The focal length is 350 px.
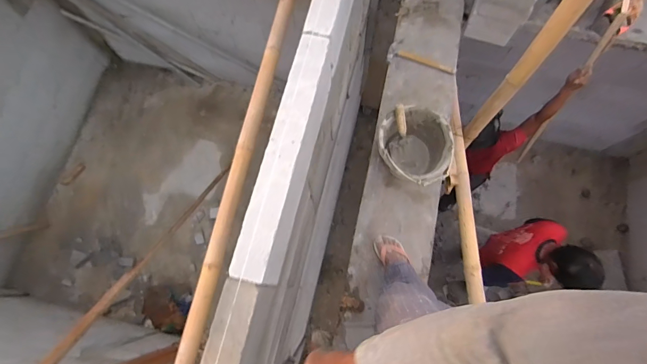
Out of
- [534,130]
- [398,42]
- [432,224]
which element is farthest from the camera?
[534,130]

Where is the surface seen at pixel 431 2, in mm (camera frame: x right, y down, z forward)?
(552, -914, 1788)

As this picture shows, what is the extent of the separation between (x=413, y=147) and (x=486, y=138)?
1058 millimetres

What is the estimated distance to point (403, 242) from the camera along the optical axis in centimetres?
141.7

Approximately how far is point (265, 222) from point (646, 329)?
636 mm

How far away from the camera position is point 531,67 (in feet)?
3.72

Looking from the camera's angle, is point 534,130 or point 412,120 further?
point 534,130

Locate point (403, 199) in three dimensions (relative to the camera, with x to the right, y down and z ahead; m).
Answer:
(0.335, 0.074, 1.464)

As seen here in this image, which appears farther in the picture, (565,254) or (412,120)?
(565,254)

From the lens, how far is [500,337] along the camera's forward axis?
34.9 centimetres

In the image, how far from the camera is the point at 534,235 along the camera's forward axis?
6.846ft

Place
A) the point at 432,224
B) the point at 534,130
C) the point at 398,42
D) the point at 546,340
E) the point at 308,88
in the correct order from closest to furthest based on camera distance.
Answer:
the point at 546,340 → the point at 308,88 → the point at 432,224 → the point at 398,42 → the point at 534,130

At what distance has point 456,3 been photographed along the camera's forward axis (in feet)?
5.80

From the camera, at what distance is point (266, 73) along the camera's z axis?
70.58 inches

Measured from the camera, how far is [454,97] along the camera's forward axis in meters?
1.69

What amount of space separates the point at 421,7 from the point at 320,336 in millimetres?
1622

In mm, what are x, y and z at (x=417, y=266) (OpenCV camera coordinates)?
(374, 336, 1387)

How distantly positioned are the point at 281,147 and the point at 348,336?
69.4 centimetres

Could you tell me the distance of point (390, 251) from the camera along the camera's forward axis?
134.7 centimetres

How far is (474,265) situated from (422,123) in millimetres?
665

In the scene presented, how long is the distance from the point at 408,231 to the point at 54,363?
5.296 feet

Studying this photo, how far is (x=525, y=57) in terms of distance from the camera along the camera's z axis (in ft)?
3.63
